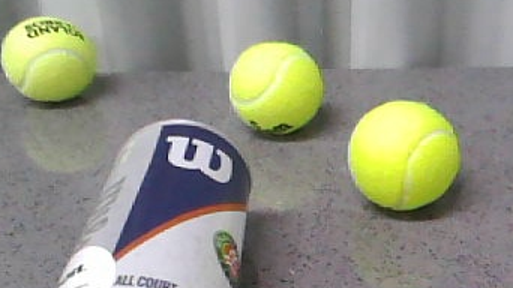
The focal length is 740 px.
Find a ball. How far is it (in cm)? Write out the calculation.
Position in the image: (405, 146)
Opposite edges: (348, 156), (459, 156)
Size in pixels = 459 - 348 = 111 px
Physical size: about 6.6 cm
Depth = focal length * physical size / size in pixels = 740 * 6.6 / 111 = 44.0 cm
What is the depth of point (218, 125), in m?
0.56
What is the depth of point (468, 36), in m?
0.67
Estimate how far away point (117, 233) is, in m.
0.30
